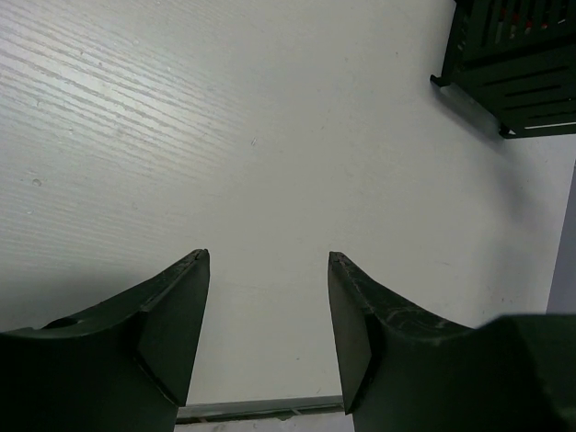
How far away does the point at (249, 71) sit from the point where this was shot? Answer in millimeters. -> 266
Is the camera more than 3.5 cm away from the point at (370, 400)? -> yes
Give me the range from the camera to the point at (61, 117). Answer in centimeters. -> 20.0
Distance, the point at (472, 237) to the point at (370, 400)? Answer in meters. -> 0.449
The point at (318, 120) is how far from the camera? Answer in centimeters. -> 30.8
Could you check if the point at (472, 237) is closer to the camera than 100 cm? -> yes
